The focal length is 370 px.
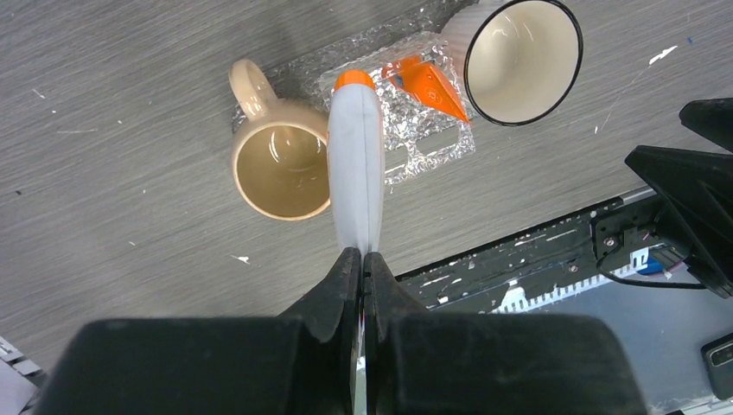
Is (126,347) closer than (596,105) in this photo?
Yes

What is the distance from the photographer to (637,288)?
1.745ft

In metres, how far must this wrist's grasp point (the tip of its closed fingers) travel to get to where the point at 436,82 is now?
0.132

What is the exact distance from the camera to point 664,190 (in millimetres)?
192

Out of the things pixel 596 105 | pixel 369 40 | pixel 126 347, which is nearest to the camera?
pixel 126 347

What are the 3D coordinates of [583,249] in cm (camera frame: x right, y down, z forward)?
(28.4, 5.2, 48.6)

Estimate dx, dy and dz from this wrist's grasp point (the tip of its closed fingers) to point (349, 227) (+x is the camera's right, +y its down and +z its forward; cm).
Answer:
(-0.5, -1.0, 0.6)

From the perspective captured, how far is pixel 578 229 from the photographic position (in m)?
0.471

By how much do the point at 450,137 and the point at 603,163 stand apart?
241mm

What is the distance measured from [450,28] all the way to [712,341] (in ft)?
2.272

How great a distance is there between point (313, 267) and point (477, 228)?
20.6cm

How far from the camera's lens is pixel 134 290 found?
44.7 cm

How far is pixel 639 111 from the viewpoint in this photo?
405 mm

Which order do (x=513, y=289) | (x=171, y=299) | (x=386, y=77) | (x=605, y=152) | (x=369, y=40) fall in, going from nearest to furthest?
(x=386, y=77) → (x=369, y=40) → (x=605, y=152) → (x=171, y=299) → (x=513, y=289)

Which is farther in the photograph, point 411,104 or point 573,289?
point 573,289

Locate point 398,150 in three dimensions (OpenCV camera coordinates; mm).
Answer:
(26, -50, 309)

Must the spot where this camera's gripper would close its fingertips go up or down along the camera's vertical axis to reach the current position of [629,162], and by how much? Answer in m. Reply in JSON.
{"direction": "up", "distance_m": 0.043}

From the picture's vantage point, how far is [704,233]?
7.17 inches

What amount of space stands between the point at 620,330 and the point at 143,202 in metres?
0.681

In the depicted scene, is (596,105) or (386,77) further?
(596,105)

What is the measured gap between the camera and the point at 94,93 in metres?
0.341

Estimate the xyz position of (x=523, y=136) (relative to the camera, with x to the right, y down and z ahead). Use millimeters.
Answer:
(171, -80, 405)

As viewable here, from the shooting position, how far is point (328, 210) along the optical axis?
1.387 ft

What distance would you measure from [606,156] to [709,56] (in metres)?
0.132

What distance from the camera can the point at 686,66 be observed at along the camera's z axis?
38.6 centimetres

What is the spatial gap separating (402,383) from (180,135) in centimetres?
39.4

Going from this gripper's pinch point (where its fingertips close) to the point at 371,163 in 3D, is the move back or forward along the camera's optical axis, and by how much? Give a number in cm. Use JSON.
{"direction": "forward", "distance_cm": 2.6}
